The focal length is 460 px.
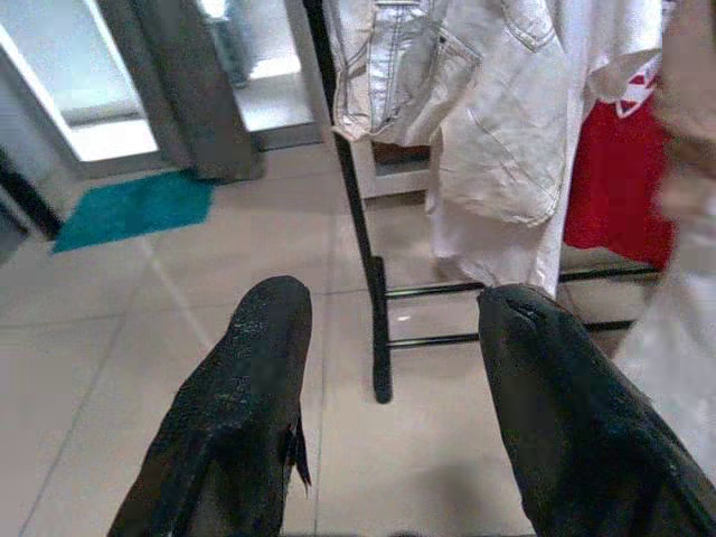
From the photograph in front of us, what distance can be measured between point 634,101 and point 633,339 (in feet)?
1.08

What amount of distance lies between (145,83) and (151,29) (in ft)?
0.49

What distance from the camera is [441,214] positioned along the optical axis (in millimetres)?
802

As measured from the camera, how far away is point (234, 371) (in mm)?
66

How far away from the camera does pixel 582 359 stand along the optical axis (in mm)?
68

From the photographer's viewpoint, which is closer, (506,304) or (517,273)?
(506,304)

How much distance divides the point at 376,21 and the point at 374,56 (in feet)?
0.13

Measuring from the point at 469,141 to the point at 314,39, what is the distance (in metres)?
0.24

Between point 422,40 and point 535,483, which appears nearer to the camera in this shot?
point 535,483

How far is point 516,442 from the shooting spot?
0.08 meters

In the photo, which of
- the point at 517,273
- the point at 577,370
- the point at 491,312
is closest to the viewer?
the point at 577,370

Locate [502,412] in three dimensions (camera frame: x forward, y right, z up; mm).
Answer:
(89, 27, -28)

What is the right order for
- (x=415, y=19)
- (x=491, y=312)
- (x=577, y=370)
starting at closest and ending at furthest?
(x=577, y=370), (x=491, y=312), (x=415, y=19)

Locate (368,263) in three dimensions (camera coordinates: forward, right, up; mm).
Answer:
(881, 8, 7)

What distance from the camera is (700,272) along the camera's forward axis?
17.41 inches

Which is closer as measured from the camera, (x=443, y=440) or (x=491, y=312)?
(x=491, y=312)

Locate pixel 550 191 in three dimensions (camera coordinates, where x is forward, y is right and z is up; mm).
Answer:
(583, 238, 96)

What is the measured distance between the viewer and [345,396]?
3.041ft

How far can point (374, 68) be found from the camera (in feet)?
1.72

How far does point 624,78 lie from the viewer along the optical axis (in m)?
0.48

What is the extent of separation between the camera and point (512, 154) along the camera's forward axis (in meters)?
0.55

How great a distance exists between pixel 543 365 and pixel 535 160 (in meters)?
0.53

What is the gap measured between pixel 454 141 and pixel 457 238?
288 millimetres
